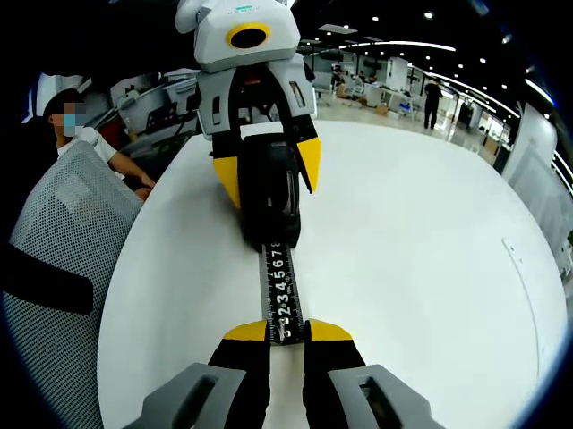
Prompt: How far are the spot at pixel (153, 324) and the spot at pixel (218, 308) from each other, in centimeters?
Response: approx. 6.7 centimeters

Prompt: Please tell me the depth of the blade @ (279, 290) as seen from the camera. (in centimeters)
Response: approx. 13.2 centimeters

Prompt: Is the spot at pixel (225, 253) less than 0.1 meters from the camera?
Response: no

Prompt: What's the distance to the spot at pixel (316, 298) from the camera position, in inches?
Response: approx. 5.6 inches

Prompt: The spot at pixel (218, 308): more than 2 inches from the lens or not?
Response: yes

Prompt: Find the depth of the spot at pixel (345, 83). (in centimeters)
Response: approx. 329.4 centimeters

